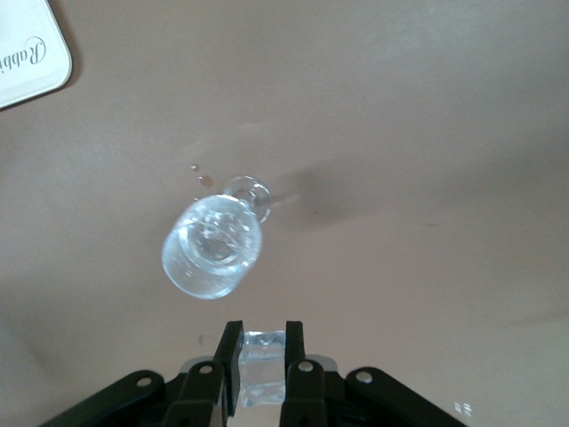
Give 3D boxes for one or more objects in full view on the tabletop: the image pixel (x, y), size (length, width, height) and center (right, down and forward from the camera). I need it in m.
clear wine glass: [217, 240], [0.075, 0.074, 0.183], [-0.057, 0.010, 0.369] m

